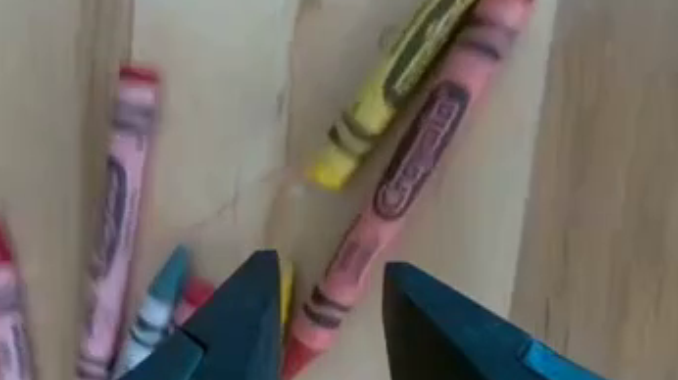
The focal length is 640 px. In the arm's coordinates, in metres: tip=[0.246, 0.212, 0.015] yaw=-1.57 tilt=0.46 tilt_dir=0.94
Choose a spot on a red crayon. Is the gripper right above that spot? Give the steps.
Red crayon: at (324, 302)
Where the gripper would land: (378, 258)
Error right in the image ≈ -0.011 m
Error up in the image ≈ -0.011 m
Image right, in the arm's axes = (cos(yaw), sin(yaw)) = (cos(-1.57), sin(-1.57)) = (0.001, -1.000)
Image up, in the arm's axes = (-sin(yaw), cos(yaw)) = (1.000, 0.001)
Move = error right × image right + error up × image up = -0.011 × (0.001, -1.000) + (-0.011) × (1.000, 0.001) = (-0.011, 0.011) m
Goal = tip + move = (0.246, 0.212) + (-0.011, 0.011) = (0.235, 0.223) m
Distance to move = √((-0.011)² + 0.011²) = 0.016 m
Lined up (within 0.02 m)? 0.016 < 0.02, so yes
